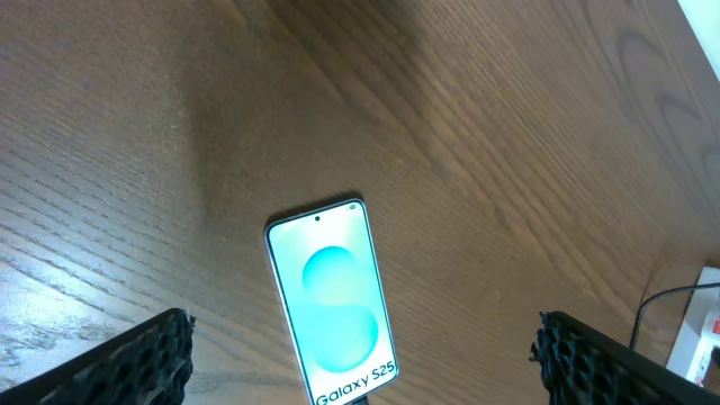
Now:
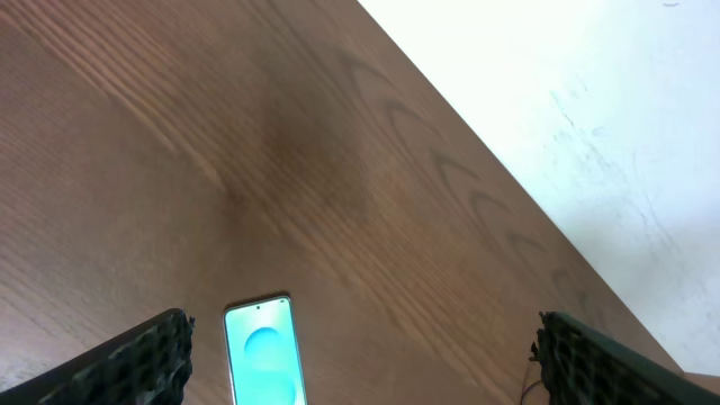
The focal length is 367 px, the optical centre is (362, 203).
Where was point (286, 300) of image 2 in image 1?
[358, 205]
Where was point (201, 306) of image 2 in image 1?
[234, 219]
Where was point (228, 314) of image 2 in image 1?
[274, 231]
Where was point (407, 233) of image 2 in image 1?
[527, 94]
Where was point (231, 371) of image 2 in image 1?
[286, 309]
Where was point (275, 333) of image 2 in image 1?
[344, 252]
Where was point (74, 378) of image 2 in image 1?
on the gripper
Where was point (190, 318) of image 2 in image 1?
[216, 240]
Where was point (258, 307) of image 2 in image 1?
[317, 218]
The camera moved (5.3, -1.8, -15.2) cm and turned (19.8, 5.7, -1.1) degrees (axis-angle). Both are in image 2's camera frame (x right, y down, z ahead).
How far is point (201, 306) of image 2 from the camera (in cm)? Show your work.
In image 1: (234, 219)
Lens distortion: small
With the camera's turn undone = (234, 219) rotated by (-19.8, -5.7, 1.1) degrees = (177, 354)
Shift in y = 354 - 306 = 48 px
Pixels from centre = 354 - 203 = 151 px
Depth = (focal length * move down - pixels from centre * move ahead) / shift = (367 * (-1.8) - 151 * (-15.2)) / 48 = (-660.6 - (-2295.2)) / 48 = 1634.6 / 48 = 34.1 cm
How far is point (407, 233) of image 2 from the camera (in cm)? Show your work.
In image 1: (527, 94)
Lens distortion: small
With the camera's turn undone = (527, 94) rotated by (-19.8, -5.7, 1.1) degrees = (480, 228)
Shift in x = 480 - 407 = 73 px
Pixels from centre = 480 - 362 = 118 px
Depth = (focal length * move right - pixels from centre * move ahead) / shift = (367 * 5.3 - 118 * (-15.2)) / 73 = (1945.1 - (-1793.6)) / 73 = 3738.7 / 73 = 51.2 cm
